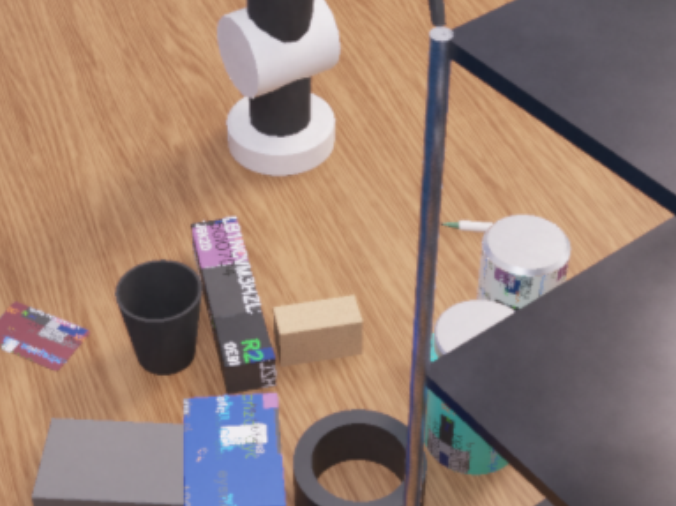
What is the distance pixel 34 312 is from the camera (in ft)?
4.157

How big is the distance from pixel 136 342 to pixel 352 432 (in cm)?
20.6

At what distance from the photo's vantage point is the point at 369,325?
4.132ft

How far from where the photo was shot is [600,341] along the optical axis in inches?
34.98

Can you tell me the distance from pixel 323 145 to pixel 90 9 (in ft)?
1.311

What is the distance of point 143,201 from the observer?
1379 millimetres

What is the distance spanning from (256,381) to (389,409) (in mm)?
116

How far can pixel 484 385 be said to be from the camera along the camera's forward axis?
86.2 cm

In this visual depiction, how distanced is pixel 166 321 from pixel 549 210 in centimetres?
42.6

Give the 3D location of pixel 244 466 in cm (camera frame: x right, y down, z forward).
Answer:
(-6.3, 14.3, 93.1)

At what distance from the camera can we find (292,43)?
131.6cm

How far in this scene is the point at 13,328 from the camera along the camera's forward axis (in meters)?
1.253

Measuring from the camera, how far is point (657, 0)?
2.345ft

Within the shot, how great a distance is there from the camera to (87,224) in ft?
4.443

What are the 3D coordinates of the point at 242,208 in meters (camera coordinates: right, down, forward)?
(-0.095, -0.044, 1.372)

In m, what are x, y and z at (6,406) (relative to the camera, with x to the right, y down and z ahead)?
(-0.287, 0.133, 1.189)
